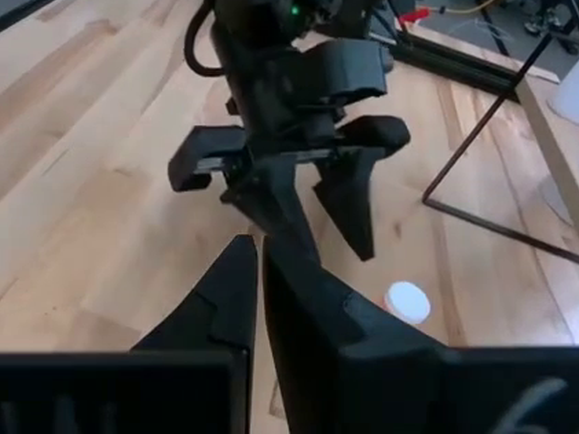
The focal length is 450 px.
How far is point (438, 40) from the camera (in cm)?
77.7
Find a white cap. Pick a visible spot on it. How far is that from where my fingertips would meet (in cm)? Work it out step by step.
Where the fingertips would meet: at (268, 260), depth ≈ 10.9 cm
White cap: at (407, 301), depth ≈ 26.7 cm
Ahead = object depth - fingertip depth = 26.7 - 10.9 = 15.8 cm
Right of the fingertips ≈ 9.9 cm
Down from the fingertips ≈ 5.1 cm
Distance = √(ahead² + right² + down²) = √(15.8² + 9.9² + 5.1²) = 19.3 cm
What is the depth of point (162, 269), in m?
0.32
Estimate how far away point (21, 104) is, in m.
0.41
